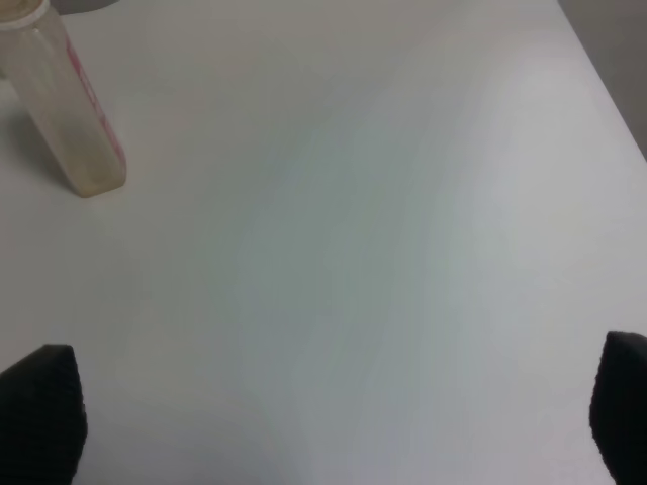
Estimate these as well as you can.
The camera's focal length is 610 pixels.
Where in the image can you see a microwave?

Not in the image.

